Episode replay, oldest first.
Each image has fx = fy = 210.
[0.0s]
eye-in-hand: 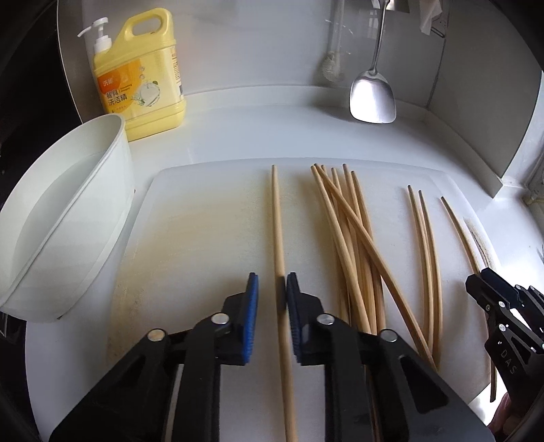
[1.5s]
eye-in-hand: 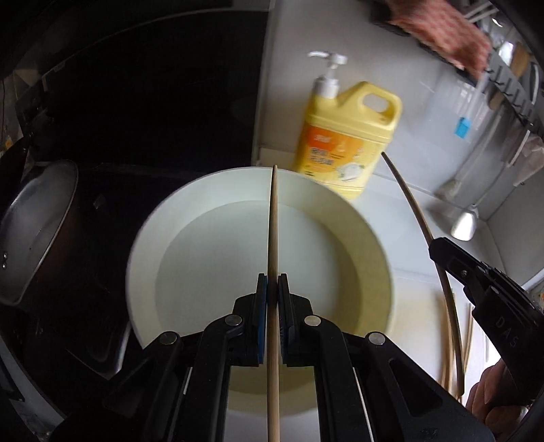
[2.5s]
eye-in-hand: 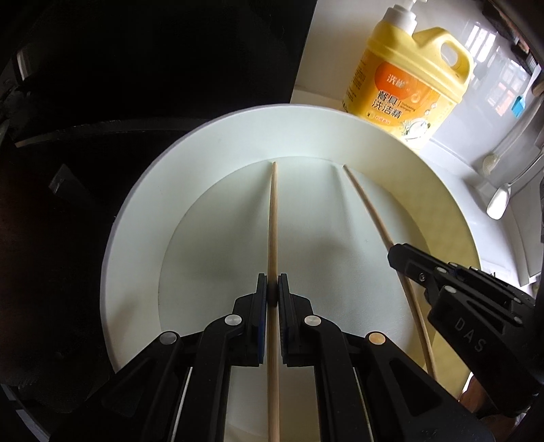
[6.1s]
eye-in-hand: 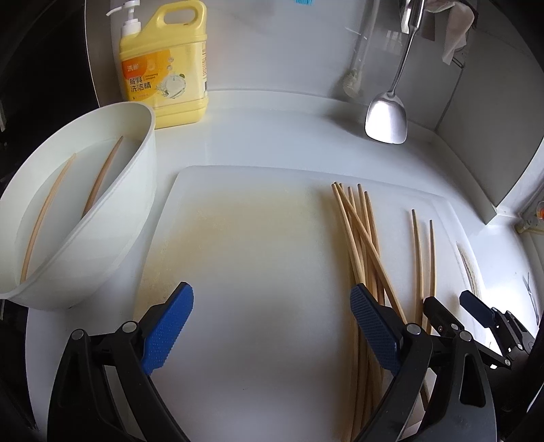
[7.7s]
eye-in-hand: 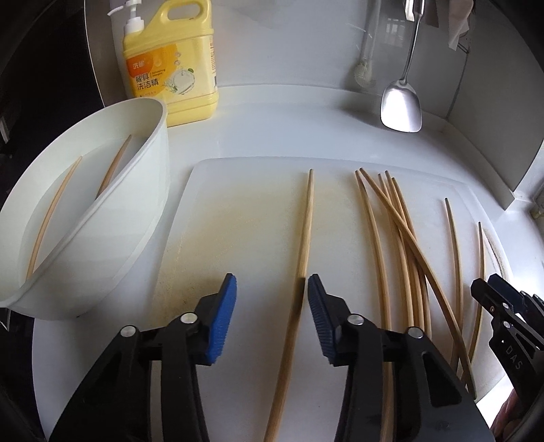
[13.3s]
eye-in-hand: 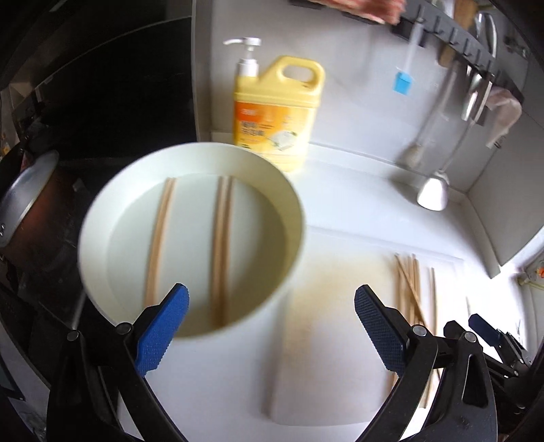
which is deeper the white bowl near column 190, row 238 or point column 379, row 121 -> Point column 379, row 121.
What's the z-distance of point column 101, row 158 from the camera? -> Approximately 0.375 m.
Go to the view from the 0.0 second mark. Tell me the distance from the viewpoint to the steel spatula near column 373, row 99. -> Approximately 0.275 m.
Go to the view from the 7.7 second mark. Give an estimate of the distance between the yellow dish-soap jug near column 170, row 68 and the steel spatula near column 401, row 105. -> Approximately 0.376 m.
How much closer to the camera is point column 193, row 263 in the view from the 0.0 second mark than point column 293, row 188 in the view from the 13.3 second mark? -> 0.117 m.
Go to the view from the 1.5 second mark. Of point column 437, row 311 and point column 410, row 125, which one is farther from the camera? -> Point column 410, row 125.
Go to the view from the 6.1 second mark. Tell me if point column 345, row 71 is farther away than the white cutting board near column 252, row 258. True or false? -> True.
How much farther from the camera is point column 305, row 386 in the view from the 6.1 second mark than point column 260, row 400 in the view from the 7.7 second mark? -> 0.023 m.
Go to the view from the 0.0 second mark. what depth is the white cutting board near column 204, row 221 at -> Approximately 0.162 m.
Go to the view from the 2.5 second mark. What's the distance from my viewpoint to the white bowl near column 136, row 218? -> Approximately 0.102 m.
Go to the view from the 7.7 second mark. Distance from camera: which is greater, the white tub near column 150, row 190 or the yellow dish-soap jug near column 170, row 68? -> The yellow dish-soap jug.
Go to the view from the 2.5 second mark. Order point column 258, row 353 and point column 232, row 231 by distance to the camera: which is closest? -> Point column 258, row 353.
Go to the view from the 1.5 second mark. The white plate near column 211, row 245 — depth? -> Approximately 0.261 m.
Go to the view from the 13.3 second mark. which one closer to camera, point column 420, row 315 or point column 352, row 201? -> Point column 420, row 315.
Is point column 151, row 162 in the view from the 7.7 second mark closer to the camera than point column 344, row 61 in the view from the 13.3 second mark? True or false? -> True.
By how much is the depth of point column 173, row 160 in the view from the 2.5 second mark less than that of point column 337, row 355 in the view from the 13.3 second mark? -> 0.083 m.
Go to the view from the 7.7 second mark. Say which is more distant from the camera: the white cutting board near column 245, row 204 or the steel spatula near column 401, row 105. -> The steel spatula.
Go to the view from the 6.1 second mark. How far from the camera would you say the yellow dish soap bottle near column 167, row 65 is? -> Approximately 0.201 m.
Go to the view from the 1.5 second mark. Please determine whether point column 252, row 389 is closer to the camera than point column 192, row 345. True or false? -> False.
